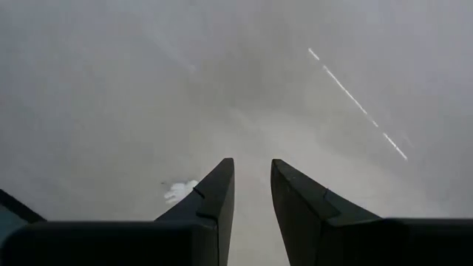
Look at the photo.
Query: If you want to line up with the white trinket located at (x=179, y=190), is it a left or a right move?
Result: left
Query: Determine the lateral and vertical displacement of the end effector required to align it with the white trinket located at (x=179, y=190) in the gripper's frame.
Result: 64 millimeters to the left; 80 millimeters down
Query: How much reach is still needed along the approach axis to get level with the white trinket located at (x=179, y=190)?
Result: 104 millimeters
